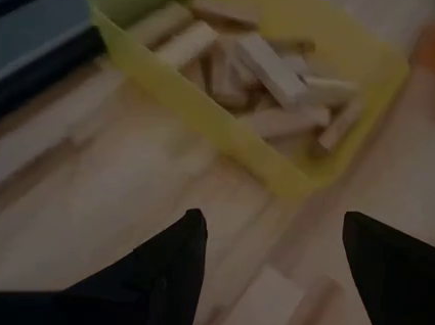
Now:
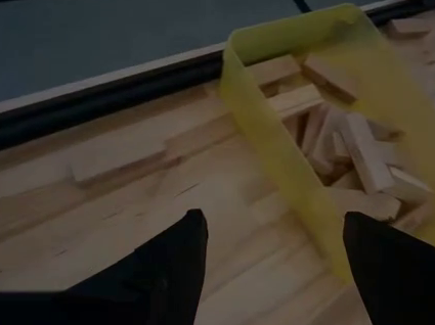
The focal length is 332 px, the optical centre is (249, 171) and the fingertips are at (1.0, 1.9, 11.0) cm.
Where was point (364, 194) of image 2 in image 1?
[283, 111]
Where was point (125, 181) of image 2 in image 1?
[39, 178]
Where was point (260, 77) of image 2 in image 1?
[146, 35]
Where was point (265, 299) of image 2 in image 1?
[219, 241]
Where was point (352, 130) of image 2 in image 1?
[252, 55]
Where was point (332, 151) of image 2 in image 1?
[239, 81]
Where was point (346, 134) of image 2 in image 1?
[247, 60]
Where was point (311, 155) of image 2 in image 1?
[223, 92]
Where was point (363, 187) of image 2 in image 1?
[280, 104]
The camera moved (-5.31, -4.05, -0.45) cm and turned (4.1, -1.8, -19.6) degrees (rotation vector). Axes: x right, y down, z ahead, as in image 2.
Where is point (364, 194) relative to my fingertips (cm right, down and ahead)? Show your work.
Same point in image 1: (283, 111)
Lens distortion: small
Corrected for the turn = (283, 111) rotated by (-4.1, 1.8, 19.6) degrees = (307, 151)
Parallax in x = 307 − 364 = -57 px
Pixels from centre = 307 − 249 = 58 px
Depth = (focal length × move right − pixels from centre × move ahead) ÷ parallax = (332 × (-5.31) − 58 × (-0.45)) ÷ (-57) = (-1762.92 − (-26.1)) ÷ (-57) = -1736.82 ÷ (-57) = 30.5 cm
Right of the camera = (x − centre x) × depth ÷ focal length = (364 − 249) × 30.5 ÷ 332 = 10.6 cm
Down from the camera = (y − centre y) × depth ÷ focal length = (194 − 171) × 30.5 ÷ 332 = 2.1 cm
Offset = (right, down, depth) − fingertips = (10.6, 2.1, 30.5) − (1.0, 1.9, 11.0) = (9.6, 0.2, 19.5) cm
Between the fingers? no
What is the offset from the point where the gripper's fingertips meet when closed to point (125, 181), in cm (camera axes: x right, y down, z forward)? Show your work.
Same point in image 1: (39, 178)
Lens distortion: small
Corrected for the turn = (39, 178) rotated by (-4.1, 1.8, 19.6) degrees = (59, 133)
Parallax in x = 59 − 125 = -66 px
Pixels from centre = 59 − 249 = -190 px
Depth = (focal length × move right − pixels from centre × move ahead) ÷ parallax = (332 × (-5.31) − (-190) × (-0.45)) ÷ (-66) = (-1762.92 − 85.5) ÷ (-66) = -1848.42 ÷ (-66) = 28.0 cm
Right of the camera = (x − centre x) × depth ÷ focal length = (125 − 249) × 28.0 ÷ 332 = -10.5 cm
Down from the camera = (y − centre y) × depth ÷ focal length = (181 − 171) × 28.0 ÷ 332 = 0.8 cm
Offset = (right, down, depth) − fingertips = (-10.5, 0.8, 28.0) − (1.0, 1.9, 11.0) = (-11.5, -1.1, 17.0) cm
Between the fingers? no
